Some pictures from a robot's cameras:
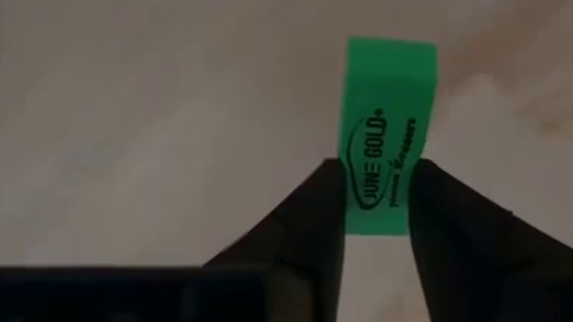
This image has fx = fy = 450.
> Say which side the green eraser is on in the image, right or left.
right
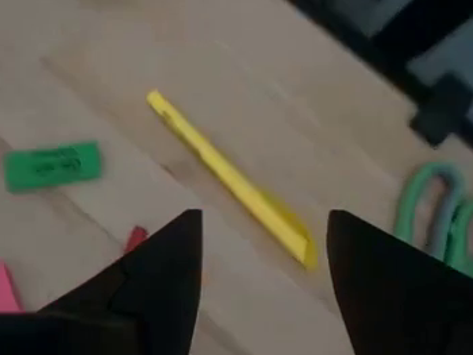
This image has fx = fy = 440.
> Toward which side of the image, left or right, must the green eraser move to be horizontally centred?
right
